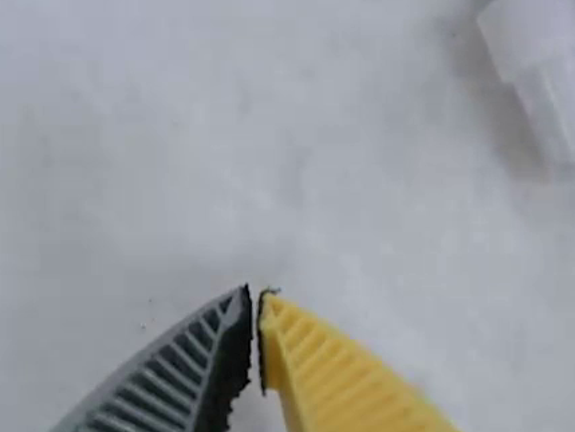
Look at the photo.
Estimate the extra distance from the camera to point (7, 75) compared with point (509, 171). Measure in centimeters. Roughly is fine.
5cm.

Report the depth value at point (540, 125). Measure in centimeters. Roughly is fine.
14cm.

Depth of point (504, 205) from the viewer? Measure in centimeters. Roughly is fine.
14cm.

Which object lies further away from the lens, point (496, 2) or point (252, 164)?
Point (252, 164).

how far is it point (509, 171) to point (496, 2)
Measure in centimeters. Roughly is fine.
4cm.

